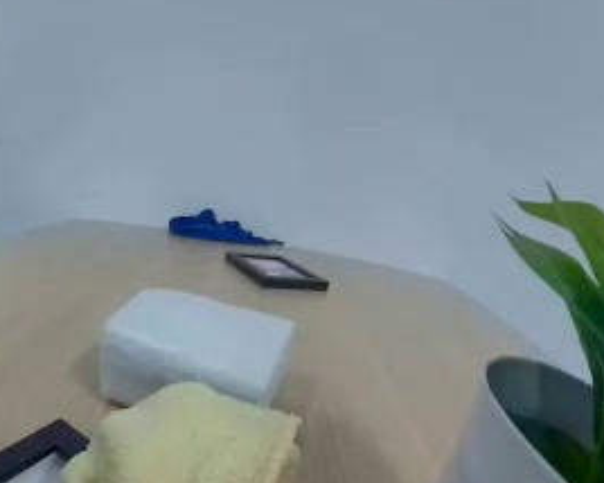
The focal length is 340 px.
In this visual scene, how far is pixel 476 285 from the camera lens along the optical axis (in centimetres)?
99.3

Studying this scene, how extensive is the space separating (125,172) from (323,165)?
48.2 centimetres

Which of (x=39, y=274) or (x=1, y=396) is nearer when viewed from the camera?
(x=1, y=396)

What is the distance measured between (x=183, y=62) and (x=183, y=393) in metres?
0.87

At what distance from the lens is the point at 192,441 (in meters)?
0.08

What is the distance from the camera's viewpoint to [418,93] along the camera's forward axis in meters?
0.88

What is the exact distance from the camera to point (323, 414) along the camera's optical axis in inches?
8.65

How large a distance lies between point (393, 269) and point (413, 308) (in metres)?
0.33

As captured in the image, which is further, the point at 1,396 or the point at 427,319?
the point at 427,319

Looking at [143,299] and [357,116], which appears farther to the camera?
[357,116]

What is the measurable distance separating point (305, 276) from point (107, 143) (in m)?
0.61

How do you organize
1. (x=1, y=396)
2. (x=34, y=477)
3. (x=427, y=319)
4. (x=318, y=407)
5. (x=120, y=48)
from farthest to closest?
1. (x=120, y=48)
2. (x=427, y=319)
3. (x=318, y=407)
4. (x=1, y=396)
5. (x=34, y=477)

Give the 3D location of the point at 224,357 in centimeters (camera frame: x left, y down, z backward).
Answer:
(3.7, 5.7, -16.1)

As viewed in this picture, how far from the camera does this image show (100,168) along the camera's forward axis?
2.574 ft

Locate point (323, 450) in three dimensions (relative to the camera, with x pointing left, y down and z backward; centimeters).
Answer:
(-2.0, 11.8, -18.2)

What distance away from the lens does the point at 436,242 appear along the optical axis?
0.96m

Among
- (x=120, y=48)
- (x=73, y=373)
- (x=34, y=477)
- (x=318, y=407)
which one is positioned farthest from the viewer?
(x=120, y=48)

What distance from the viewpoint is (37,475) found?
0.09 metres

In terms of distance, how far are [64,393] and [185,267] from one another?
14.08 inches

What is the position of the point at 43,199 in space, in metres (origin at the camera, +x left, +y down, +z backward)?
(0.663, -0.158, -0.763)

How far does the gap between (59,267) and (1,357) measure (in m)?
0.26

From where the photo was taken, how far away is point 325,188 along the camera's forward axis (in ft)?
2.92

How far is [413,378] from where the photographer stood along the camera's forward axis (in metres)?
0.31
